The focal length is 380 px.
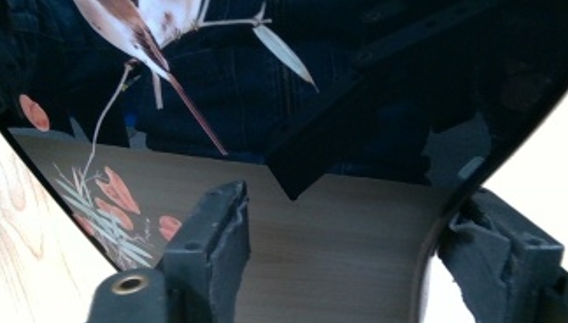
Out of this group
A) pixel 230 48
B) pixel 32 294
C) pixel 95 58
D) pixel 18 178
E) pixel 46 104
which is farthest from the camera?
pixel 18 178

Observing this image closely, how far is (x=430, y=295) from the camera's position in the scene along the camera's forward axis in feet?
0.648

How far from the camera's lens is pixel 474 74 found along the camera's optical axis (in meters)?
0.078

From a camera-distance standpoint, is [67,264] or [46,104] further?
[67,264]

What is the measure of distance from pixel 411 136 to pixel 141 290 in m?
0.067

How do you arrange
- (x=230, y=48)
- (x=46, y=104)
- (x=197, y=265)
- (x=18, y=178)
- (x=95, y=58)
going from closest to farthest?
(x=197, y=265), (x=230, y=48), (x=95, y=58), (x=46, y=104), (x=18, y=178)

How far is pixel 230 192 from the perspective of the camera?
95 mm

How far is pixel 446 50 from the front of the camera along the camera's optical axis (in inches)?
3.06

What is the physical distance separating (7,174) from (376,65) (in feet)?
1.024

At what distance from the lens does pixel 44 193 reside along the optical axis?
0.919 feet

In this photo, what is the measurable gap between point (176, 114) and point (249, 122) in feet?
0.125

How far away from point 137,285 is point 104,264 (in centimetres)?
19.2

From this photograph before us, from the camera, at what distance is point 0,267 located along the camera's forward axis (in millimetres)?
243

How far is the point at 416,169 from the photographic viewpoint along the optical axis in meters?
0.093

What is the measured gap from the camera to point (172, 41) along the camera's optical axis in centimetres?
10.7

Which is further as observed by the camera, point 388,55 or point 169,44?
point 169,44

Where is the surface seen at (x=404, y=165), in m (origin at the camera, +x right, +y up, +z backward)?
(0.031, -0.001, -0.095)

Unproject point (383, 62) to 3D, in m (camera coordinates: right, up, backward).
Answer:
(0.022, 0.022, -0.085)

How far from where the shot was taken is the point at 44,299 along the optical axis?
224 millimetres

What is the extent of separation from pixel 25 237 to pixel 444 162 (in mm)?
269

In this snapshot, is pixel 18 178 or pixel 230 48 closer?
pixel 230 48

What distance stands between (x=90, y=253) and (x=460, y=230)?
0.230 metres

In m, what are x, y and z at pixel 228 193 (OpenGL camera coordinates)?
(-0.013, -0.008, -0.093)
